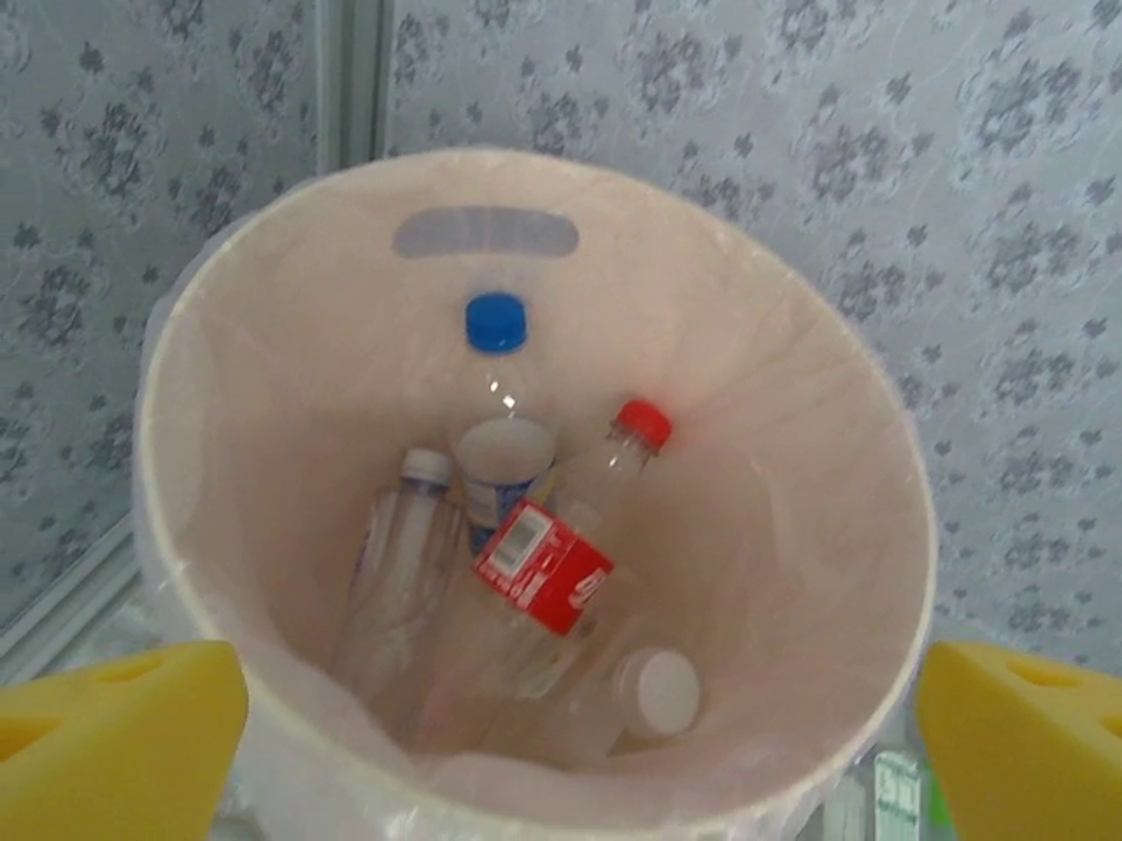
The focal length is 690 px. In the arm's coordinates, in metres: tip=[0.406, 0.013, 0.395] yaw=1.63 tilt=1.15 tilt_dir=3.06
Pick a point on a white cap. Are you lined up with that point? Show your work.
White cap: pixel (665, 689)
Spot straight below the gripper: (477, 791)
Error right in the image ≈ 0.113 m
Error up in the image ≈ 0.077 m
Image right, in the arm's axes = (cos(yaw), sin(yaw)) = (cos(1.63), sin(1.63)) = (-0.059, 0.998)
Image up, in the arm's axes = (-sin(yaw), cos(yaw)) = (-0.998, -0.059)
Move = error right · image right + error up · image up = 0.113 · (-0.059, 0.998) + 0.077 · (-0.998, -0.059) = (-0.084, 0.108) m
Target = tip + move = (0.406, 0.013) + (-0.084, 0.108) = (0.322, 0.121) m
Distance to move = √((-0.084)² + 0.108²) = 0.137 m
Lined up (within 0.02 m)? 0.137 ≥ 0.02, so no
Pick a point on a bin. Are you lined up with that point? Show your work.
Bin: pixel (798, 440)
Spot straight below the gripper: (477, 791)
Error right in the image ≈ 0.138 m
Error up in the image ≈ 0.156 m
Image right, in the arm's axes = (cos(yaw), sin(yaw)) = (cos(1.63), sin(1.63)) = (-0.059, 0.998)
Image up, in the arm's axes = (-sin(yaw), cos(yaw)) = (-0.998, -0.059)
Move = error right · image right + error up · image up = 0.138 · (-0.059, 0.998) + 0.156 · (-0.998, -0.059) = (-0.164, 0.129) m
Target = tip + move = (0.406, 0.013) + (-0.164, 0.129) = (0.242, 0.142) m
Distance to move = √((-0.164)² + 0.129²) = 0.209 m
Lined up (within 0.02 m)? 0.209 ≥ 0.02, so no
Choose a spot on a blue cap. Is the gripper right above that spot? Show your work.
Blue cap: pixel (495, 323)
Spot straight below the gripper: (477, 791)
Error right in the image ≈ 0.001 m
Error up in the image ≈ 0.214 m
Image right, in the arm's axes = (cos(yaw), sin(yaw)) = (cos(1.63), sin(1.63)) = (-0.059, 0.998)
Image up, in the arm's axes = (-sin(yaw), cos(yaw)) = (-0.998, -0.059)
Move = error right · image right + error up · image up = 0.001 · (-0.059, 0.998) + 0.214 · (-0.998, -0.059) = (-0.214, -0.012) m
Target = tip + move = (0.406, 0.013) + (-0.214, -0.012) = (0.192, 0.001) m
Distance to move = √((-0.214)² + (-0.012)²) = 0.214 m
Lined up (within 0.02 m)? 0.214 ≥ 0.02, so no
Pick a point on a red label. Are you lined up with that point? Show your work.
Red label: pixel (546, 565)
Spot straight below the gripper: (477, 791)
Error right in the image ≈ 0.046 m
Error up in the image ≈ 0.124 m
Image right, in the arm's axes = (cos(yaw), sin(yaw)) = (cos(1.63), sin(1.63)) = (-0.059, 0.998)
Image up, in the arm's axes = (-sin(yaw), cos(yaw)) = (-0.998, -0.059)
Move = error right · image right + error up · image up = 0.046 · (-0.059, 0.998) + 0.124 · (-0.998, -0.059) = (-0.126, 0.039) m
Target = tip + move = (0.406, 0.013) + (-0.126, 0.039) = (0.280, 0.052) m
Distance to move = √((-0.126)² + 0.039²) = 0.132 m
Lined up (within 0.02 m)? 0.132 ≥ 0.02, so no
